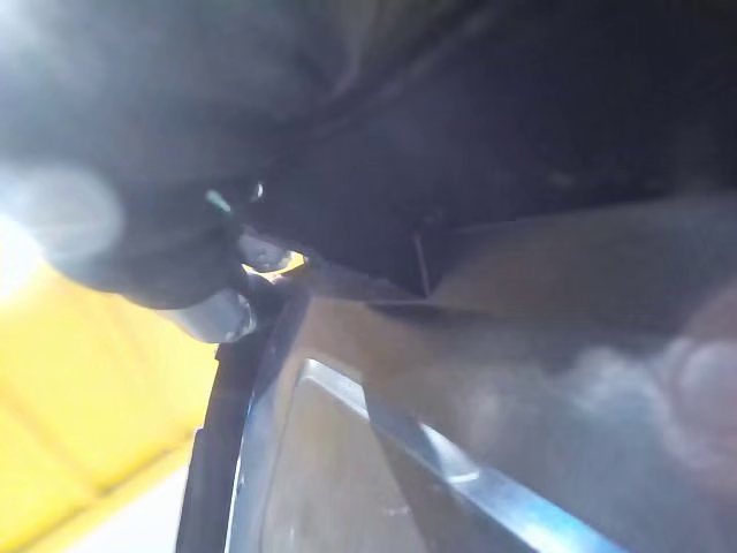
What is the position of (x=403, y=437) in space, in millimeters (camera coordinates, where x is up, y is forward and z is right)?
(-35, 83, 11)

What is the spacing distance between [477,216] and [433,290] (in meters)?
0.02

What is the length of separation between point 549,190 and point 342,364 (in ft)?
0.24

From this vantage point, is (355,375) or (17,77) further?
(355,375)

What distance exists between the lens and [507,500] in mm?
62

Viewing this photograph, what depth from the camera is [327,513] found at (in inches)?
4.19

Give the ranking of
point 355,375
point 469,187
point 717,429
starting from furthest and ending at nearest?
point 355,375, point 469,187, point 717,429

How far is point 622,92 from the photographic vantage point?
52mm

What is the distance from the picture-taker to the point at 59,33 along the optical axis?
3.9 cm

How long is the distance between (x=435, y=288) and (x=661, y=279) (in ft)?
0.14

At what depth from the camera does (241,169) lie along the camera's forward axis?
0.06 meters

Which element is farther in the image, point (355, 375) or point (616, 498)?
point (355, 375)

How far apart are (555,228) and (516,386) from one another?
1.23 inches

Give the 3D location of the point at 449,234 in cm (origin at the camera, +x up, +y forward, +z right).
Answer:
(1.3, 8.7, 2.3)

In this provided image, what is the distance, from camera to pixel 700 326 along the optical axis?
1.87 inches

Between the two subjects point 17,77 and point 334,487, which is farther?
point 334,487

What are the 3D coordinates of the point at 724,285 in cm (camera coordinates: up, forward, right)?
(0.0, 4.7, 5.0)

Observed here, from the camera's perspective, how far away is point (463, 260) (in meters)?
0.08

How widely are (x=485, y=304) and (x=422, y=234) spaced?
24mm

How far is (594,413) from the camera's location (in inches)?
2.17

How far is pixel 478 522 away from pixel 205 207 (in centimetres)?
7.5

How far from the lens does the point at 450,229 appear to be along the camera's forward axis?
0.271 feet

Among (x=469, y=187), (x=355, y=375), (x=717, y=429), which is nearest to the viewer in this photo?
(x=717, y=429)
